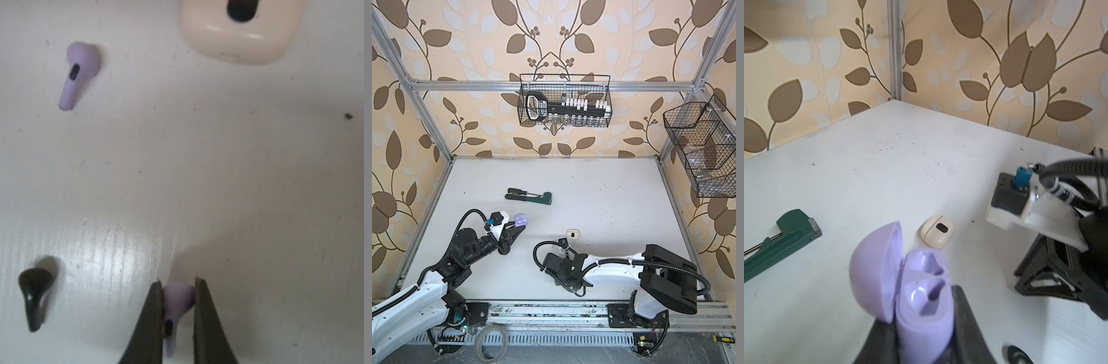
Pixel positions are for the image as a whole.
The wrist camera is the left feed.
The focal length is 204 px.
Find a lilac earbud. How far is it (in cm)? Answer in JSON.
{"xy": [176, 302], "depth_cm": 9.0}
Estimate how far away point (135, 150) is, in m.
0.106
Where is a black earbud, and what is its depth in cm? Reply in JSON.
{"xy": [33, 293], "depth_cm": 9.9}
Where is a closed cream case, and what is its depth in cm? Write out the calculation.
Location: (241, 34)
Endpoints: (182, 32), (296, 32)
Size in pixels = 296 − 182 = 114 px
True size ≈ 5.0 cm
Depth = focal length × true size / size in pixels = 204 × 5.0 / 114 = 8.9 cm
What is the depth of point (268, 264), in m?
0.102
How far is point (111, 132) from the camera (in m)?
0.107
